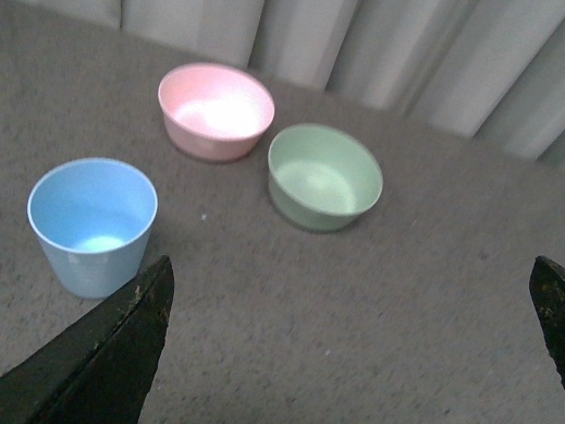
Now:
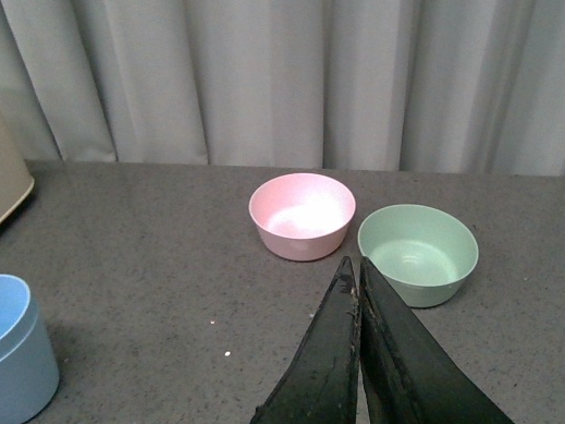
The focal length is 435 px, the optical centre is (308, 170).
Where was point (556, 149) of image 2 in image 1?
[474, 110]
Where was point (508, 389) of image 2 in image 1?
[374, 317]
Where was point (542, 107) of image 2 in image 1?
[475, 66]
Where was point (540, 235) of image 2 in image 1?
[437, 186]
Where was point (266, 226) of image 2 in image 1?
[173, 114]
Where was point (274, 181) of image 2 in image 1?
[192, 68]
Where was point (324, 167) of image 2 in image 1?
[250, 66]
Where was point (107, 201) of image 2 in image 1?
out of view
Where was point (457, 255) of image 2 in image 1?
[360, 188]
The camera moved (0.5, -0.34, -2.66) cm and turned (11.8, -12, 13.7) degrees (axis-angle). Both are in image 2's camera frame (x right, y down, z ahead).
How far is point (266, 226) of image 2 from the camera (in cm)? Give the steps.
Same point in image 1: (173, 114)
Lens distortion: small
With the camera's turn undone = (173, 114) rotated by (-11.8, 12, -13.7) degrees = (269, 225)
Disparity in x = 269 − 266 = 3 px, too small to triangulate
Depth by eye ≈ 51.1 cm
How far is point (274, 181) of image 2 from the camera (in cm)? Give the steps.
Same point in image 1: (192, 68)
Lens distortion: small
With the camera's turn undone = (192, 68) rotated by (-11.8, 12, -13.7) degrees = (277, 179)
Disparity in x = 277 − 274 = 3 px, too small to triangulate
Depth by eye ≈ 52.4 cm
